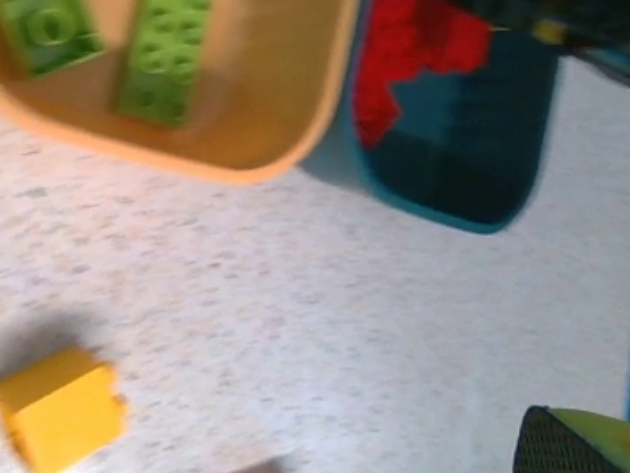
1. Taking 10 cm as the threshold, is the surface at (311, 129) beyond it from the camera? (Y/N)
Y.
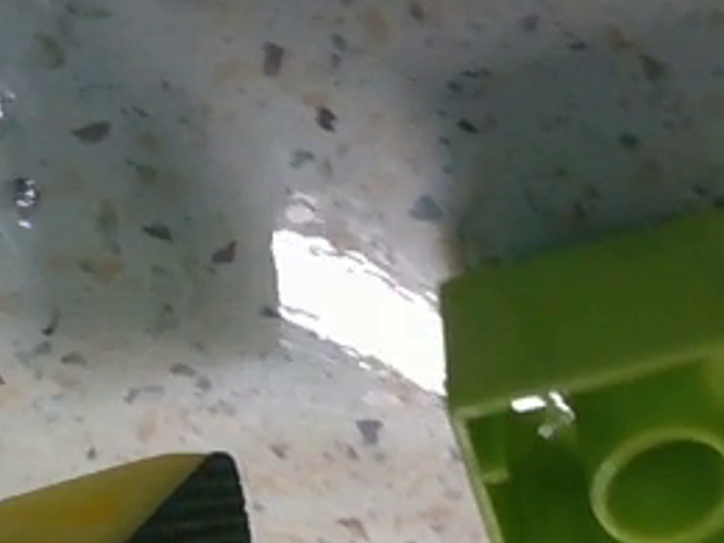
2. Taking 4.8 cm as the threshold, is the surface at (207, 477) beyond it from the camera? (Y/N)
Y.
